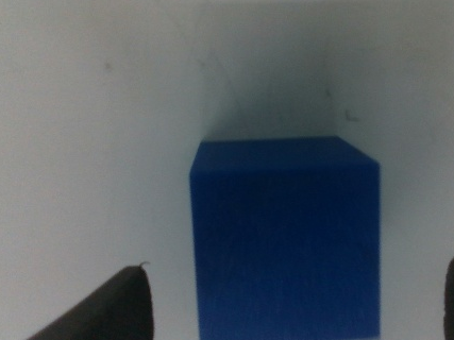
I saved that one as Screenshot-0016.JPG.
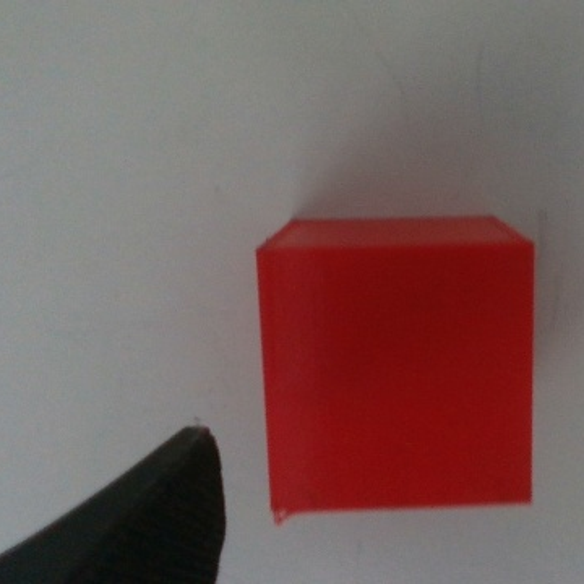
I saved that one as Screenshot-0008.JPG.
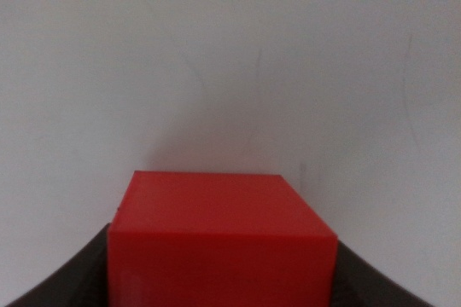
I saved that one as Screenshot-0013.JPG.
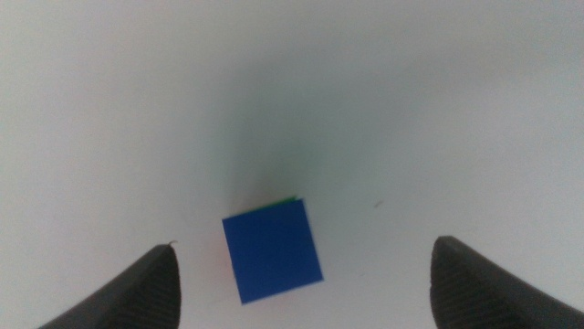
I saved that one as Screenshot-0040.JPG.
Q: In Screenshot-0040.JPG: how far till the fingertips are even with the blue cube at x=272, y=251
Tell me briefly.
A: 11 cm or so.
